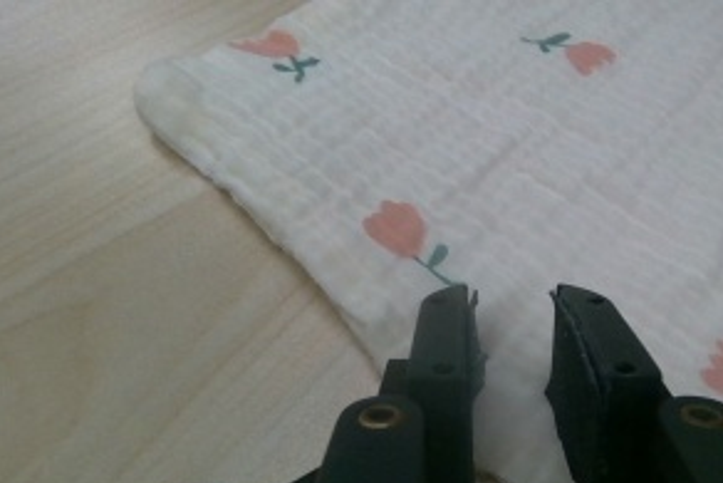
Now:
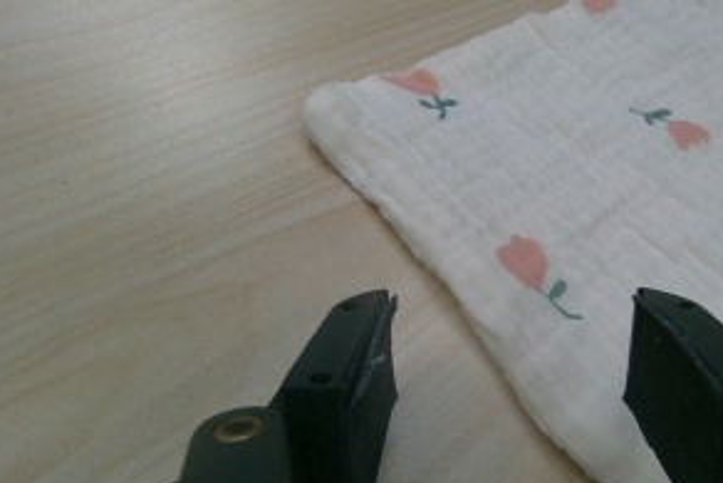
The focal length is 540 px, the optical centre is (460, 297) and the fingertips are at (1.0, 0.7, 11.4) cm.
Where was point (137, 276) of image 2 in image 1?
out of view
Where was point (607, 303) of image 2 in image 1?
[496, 263]
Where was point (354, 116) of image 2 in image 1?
[194, 93]
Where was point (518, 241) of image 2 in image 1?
[390, 207]
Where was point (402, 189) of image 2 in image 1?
[251, 168]
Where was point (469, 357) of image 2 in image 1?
[341, 349]
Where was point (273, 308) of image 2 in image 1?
[113, 328]
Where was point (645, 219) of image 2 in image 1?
[539, 160]
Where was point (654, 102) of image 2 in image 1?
[550, 27]
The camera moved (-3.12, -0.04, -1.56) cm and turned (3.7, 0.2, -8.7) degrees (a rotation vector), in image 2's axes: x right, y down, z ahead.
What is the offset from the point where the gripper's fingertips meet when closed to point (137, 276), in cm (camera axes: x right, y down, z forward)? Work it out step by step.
Same point in image 1: out of view, so can't triangulate
Estimated depth ≈ 12.8 cm
Right of the camera = (x - centre x) × depth / focal length = (137 - 460) × 12.8 / 540 = -7.7 cm
Down from the camera = (y - centre y) × depth / focal length = (276 - 297) × 12.8 / 540 = -0.5 cm
From the fingertips = (right, down, depth) - fingertips = (-7.7, -0.5, 12.8) - (1.0, 0.7, 11.4) = (-8.7, -1.2, 1.4) cm
Would the fingertips close on that exact spot? no
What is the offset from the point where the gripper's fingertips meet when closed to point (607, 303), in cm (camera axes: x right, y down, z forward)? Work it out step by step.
Same point in image 1: (496, 263)
Lens distortion: small
With the camera's turn undone = (496, 263) rotated by (-3.7, -0.2, 8.7) degrees = (496, 303)
Shift in x = 496 - 607 = -111 px
Pixels from centre = 496 - 460 = 36 px
Depth = (focal length × move right - pixels from centre × move ahead) / shift = (540 × (-3.12) - 36 × (-1.56)) / (-111) = (-1684.8 - (-56.16)) / (-111) = -1628.64 / (-111) = 14.7 cm
Right of the camera = (x - centre x) × depth / focal length = (607 - 460) × 14.7 / 540 = 4.0 cm
Down from the camera = (y - centre y) × depth / focal length = (303 - 297) × 14.7 / 540 = 0.2 cm
From the fingertips = (right, down, depth) - fingertips = (4.0, 0.2, 14.7) - (1.0, 0.7, 11.4) = (3.0, -0.5, 3.3) cm
Would the fingertips close on that exact spot? no
